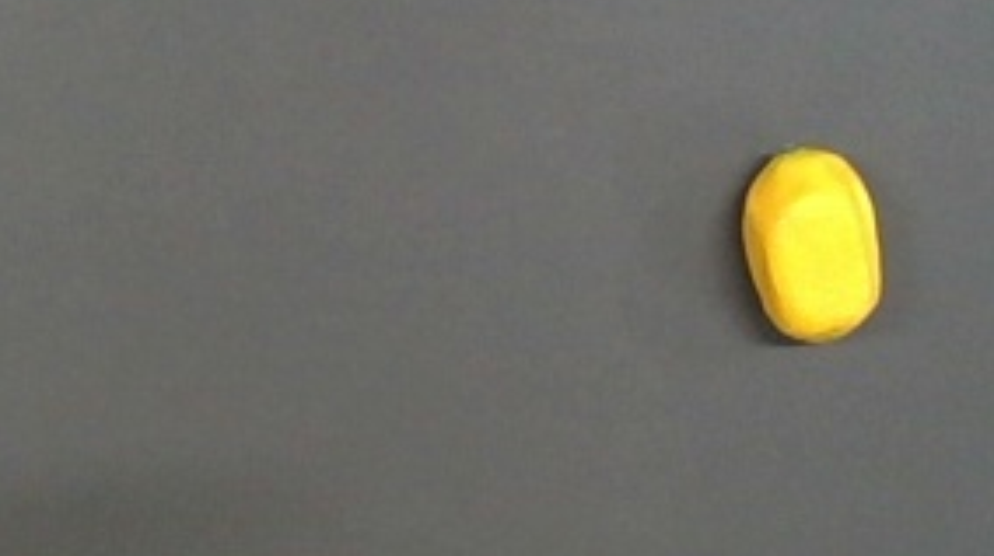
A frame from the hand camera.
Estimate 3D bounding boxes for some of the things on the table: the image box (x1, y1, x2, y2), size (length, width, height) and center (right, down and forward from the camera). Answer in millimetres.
- yellow computer mouse: [742, 147, 882, 343]; [76, 50, 38]; [129, -15, 573] mm

